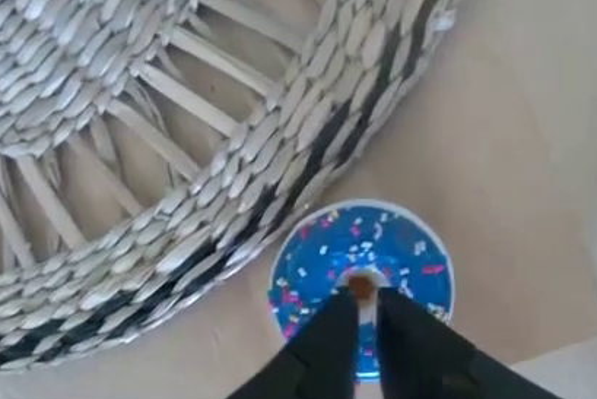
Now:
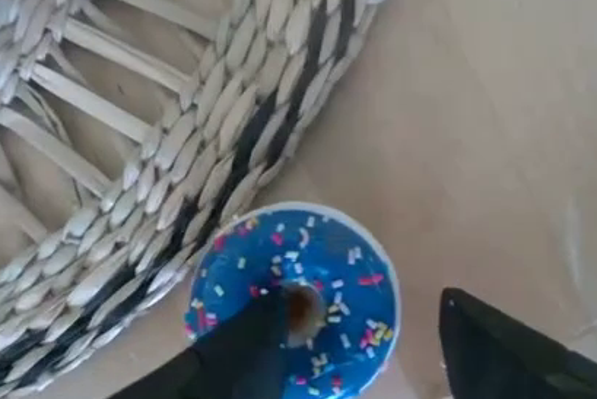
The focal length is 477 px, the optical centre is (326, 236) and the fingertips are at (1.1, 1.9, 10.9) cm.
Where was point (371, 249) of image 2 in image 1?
[433, 243]
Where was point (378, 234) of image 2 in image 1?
[437, 229]
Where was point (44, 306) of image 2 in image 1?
[135, 271]
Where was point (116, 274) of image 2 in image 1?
[199, 248]
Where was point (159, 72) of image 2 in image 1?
[250, 77]
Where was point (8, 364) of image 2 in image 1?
[101, 318]
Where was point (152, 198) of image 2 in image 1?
[235, 185]
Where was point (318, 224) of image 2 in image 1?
[390, 219]
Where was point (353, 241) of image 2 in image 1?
[419, 236]
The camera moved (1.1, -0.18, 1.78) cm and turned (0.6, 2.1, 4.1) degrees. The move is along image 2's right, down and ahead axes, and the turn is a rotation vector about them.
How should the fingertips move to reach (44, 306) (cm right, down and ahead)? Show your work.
Same point in image 1: (135, 271)
Lens distortion: small
With the camera's turn undone = (135, 271) rotated by (-0.6, -2.1, -4.1) degrees = (117, 291)
Shift in x = 117 − 44 = 73 px
Pixels from centre = 117 − 326 = -209 px
Depth = (focal length × move right − pixels from centre × move ahead) / shift = (477 × 1.1 − (-209) × 1.78) / 73 = (524.7 − (-372.02)) / 73 = 896.72 / 73 = 12.3 cm
Right of the camera = (x − centre x) × depth / focal length = (44 − 326) × 12.3 / 477 = -7.3 cm
Down from the camera = (y − centre y) × depth / focal length = (306 − 236) × 12.3 / 477 = 1.8 cm
From the fingertips = (right, down, depth) − fingertips = (-7.3, 1.8, 12.3) − (1.1, 1.9, 10.9) = (-8.4, -0.1, 1.4) cm
If I closed now, would that point be between the fingertips? no
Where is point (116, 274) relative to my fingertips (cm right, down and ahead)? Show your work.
Same point in image 1: (199, 248)
Lens distortion: small
With the camera's turn undone = (199, 248) rotated by (-0.6, -2.1, -4.1) degrees = (181, 263)
Shift in x = 181 − 116 = 65 px
Pixels from centre = 181 − 326 = -145 px
Depth = (focal length × move right − pixels from centre × move ahead) / shift = (477 × 1.1 − (-145) × 1.78) / 65 = (524.7 − (-258.1)) / 65 = 782.8 / 65 = 12.0 cm
Right of the camera = (x − centre x) × depth / focal length = (116 − 326) × 12.0 / 477 = -5.3 cm
Down from the camera = (y − centre y) × depth / focal length = (274 − 236) × 12.0 / 477 = 1.0 cm
From the fingertips = (right, down, depth) − fingertips = (-5.3, 1.0, 12.0) − (1.1, 1.9, 10.9) = (-6.4, -0.9, 1.1) cm
If I closed now, would that point be between the fingertips? no
